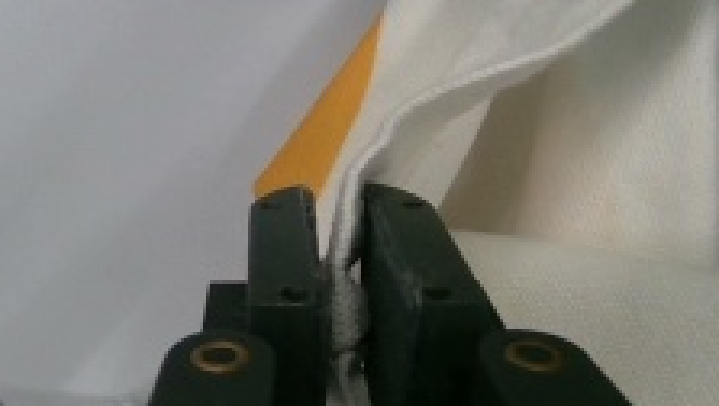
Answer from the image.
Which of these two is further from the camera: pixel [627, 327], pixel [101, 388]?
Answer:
pixel [101, 388]
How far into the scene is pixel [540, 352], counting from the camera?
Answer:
roughly 7.6 centimeters
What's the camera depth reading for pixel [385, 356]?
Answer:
roughly 8.8 centimeters
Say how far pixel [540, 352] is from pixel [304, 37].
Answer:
roughly 13.8 centimeters
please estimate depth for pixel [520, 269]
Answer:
roughly 11.2 centimeters
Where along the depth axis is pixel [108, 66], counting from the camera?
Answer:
roughly 19.3 centimeters
